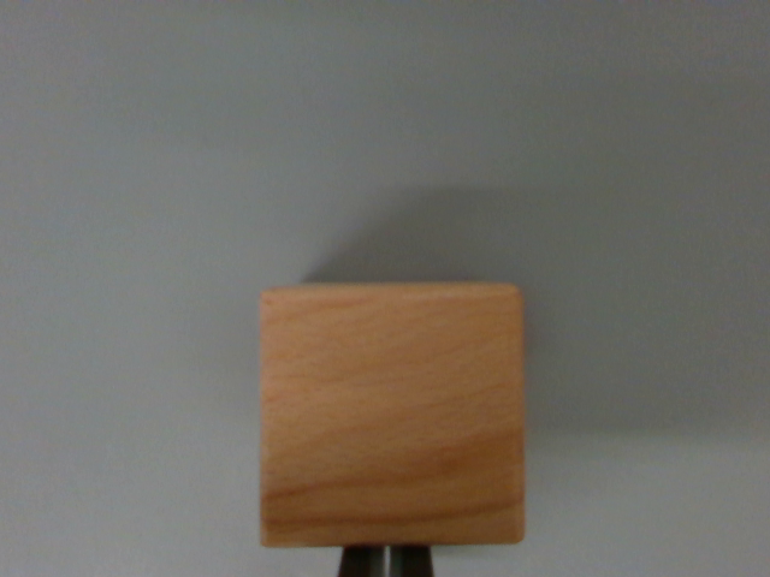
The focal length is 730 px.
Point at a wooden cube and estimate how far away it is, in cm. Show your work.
Position in the image: (394, 381)
Edges: (262, 414), (524, 413)
Span in the image = √((524 − 262)² + (414 − 413)²) = 262 px
Actual span ≈ 4.2 cm
Distance from the camera = focal length × actual span ÷ span in the image = 730 × 4.2 ÷ 262 = 11.7 cm
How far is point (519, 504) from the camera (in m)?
0.118
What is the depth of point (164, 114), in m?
0.162
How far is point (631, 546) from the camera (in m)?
0.166
